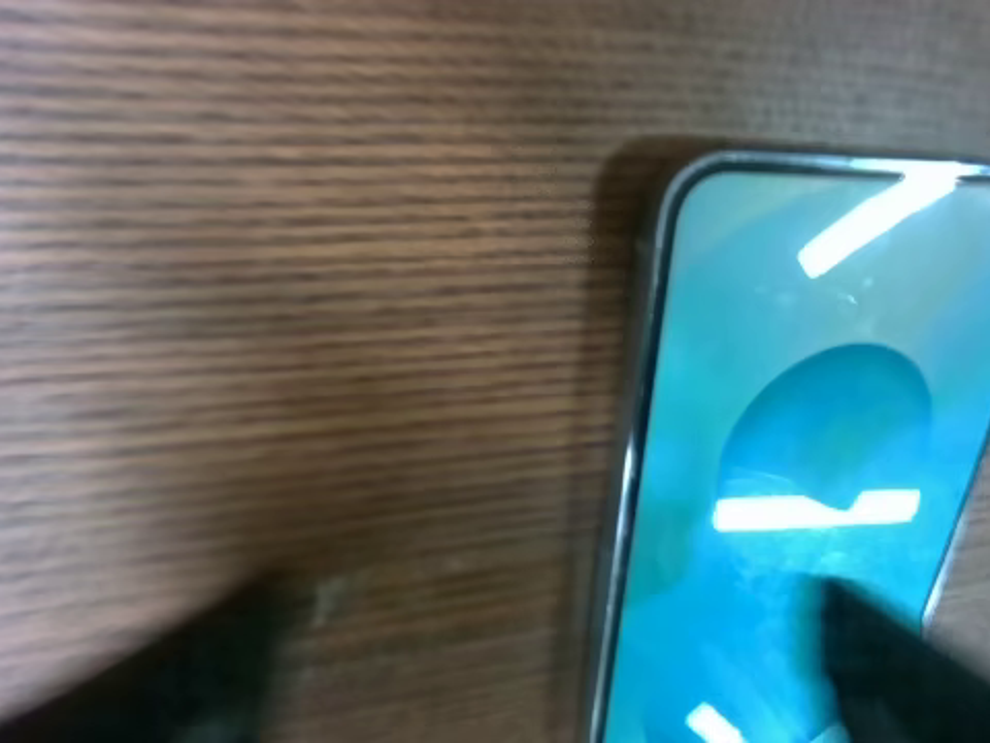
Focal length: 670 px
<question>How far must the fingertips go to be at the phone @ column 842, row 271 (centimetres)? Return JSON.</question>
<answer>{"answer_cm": 6.4}</answer>
